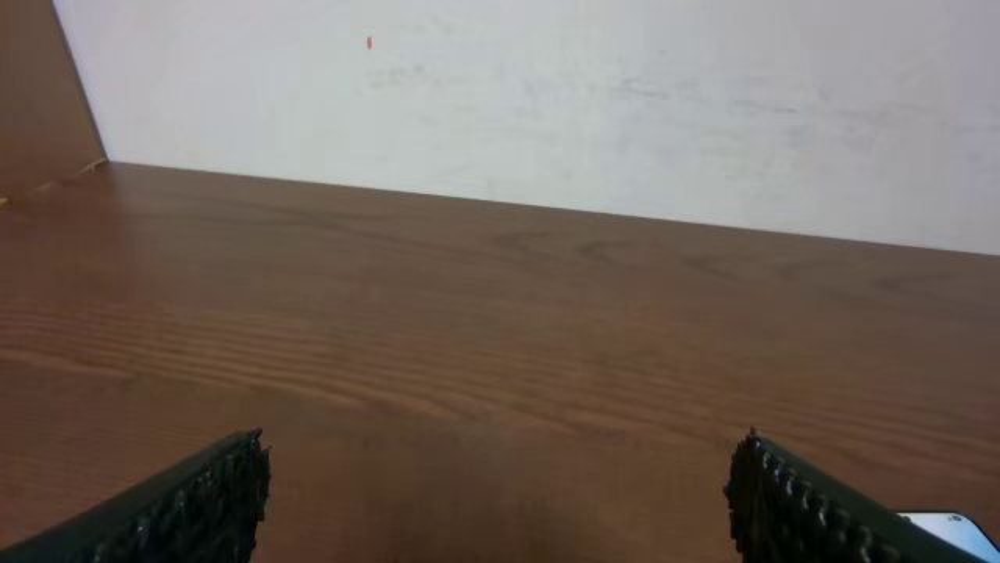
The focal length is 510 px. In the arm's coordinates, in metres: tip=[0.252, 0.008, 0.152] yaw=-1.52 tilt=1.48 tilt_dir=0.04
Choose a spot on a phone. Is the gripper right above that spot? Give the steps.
Phone: pixel (949, 524)
Where the gripper would land: below the picture
Gap right in the picture ≈ 0.251 m
Gap up in the picture ≈ 0.098 m
Picture right, in the arm's axes = (cos(yaw), sin(yaw)) = (cos(-1.52), sin(-1.52)) = (0.051, -0.999)
Picture up, in the arm's axes = (-sin(yaw), cos(yaw)) = (0.999, 0.051)
Move = gap right · picture right + gap up · picture up = 0.251 · (0.051, -0.999) + 0.098 · (0.999, 0.051) = (0.111, -0.246) m
New position = tip + move = (0.252, 0.008) + (0.111, -0.246) = (0.363, -0.238) m
Distance to move = √(0.111² + (-0.246)²) = 0.270 m
Lined up (within 0.02 m)? 0.270 ≥ 0.02, so no
